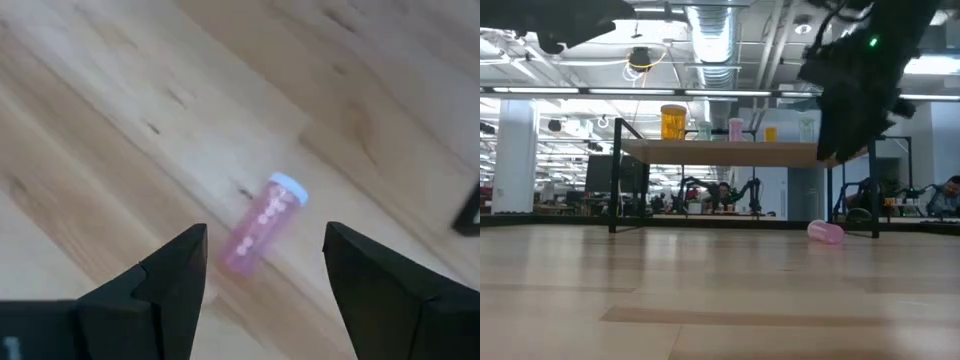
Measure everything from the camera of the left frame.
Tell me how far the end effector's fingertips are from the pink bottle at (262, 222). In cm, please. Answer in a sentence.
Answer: That's about 10.0 centimeters.
